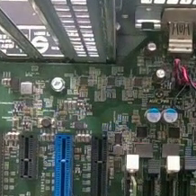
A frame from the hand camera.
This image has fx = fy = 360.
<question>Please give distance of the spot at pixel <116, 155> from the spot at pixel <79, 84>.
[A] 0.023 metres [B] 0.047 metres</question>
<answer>B</answer>
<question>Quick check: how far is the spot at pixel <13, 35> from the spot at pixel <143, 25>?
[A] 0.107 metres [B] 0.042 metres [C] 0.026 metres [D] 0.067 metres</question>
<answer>D</answer>
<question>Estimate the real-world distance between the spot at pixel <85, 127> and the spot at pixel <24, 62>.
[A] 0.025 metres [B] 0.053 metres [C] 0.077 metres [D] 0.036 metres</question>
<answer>B</answer>
